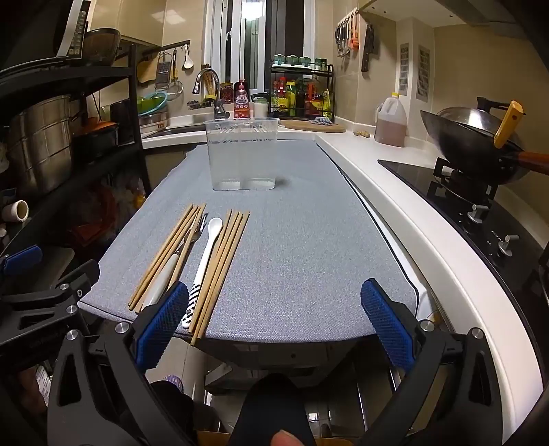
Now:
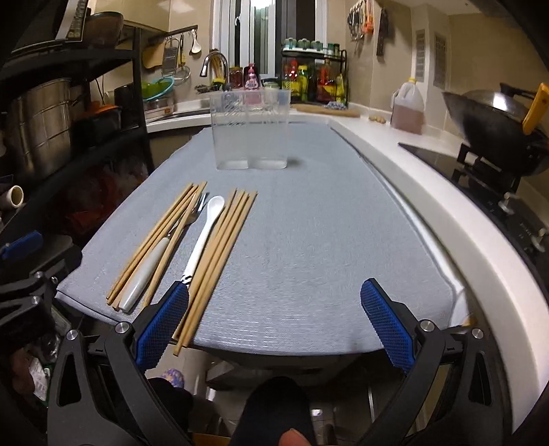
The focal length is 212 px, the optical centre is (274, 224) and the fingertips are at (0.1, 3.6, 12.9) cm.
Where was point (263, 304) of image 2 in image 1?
[257, 304]
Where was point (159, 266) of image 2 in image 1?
[172, 278]
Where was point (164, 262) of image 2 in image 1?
[177, 275]
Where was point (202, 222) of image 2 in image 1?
[205, 240]
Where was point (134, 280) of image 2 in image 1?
[152, 290]
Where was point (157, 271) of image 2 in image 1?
[171, 282]
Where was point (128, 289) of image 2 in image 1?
[148, 297]
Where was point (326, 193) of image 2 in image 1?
[310, 211]
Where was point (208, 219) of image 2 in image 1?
[209, 237]
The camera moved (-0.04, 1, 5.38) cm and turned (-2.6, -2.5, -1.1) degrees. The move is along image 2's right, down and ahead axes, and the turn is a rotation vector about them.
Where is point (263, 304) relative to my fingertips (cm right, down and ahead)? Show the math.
Same point in image 1: (257, 304)
Lens distortion: too large to triangulate
Depth by eye: about 16.7 cm
Right of the camera: about -1.0 cm
Down from the camera: about 6.6 cm
From the fingertips = (right, down, depth) - fingertips = (-1.0, 6.6, 16.7) - (0.1, 3.6, 12.9) = (-1.1, 3.0, 3.8) cm
Between the fingers? no
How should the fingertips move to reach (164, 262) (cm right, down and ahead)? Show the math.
Same point in image 1: (177, 275)
Lens distortion: noticeable, but triangulation still works here
With the camera's turn undone = (177, 275) rotated by (2.6, 2.5, 1.1) degrees = (188, 262)
Shift in x = 188 - 164 = 24 px
Pixels from centre = 188 - 274 = -86 px
Depth = (focal length * move right - pixels from centre * move ahead) / shift = (212 * (-0.04) - (-86) * 5.38) / 24 = (-8.48 - (-462.68)) / 24 = 454.2 / 24 = 18.9 cm
Right of the camera: about -11.0 cm
Down from the camera: about 3.8 cm
From the fingertips = (right, down, depth) - fingertips = (-11.0, 3.8, 18.9) - (0.1, 3.6, 12.9) = (-11.1, 0.2, 6.0) cm
Between the fingers? no
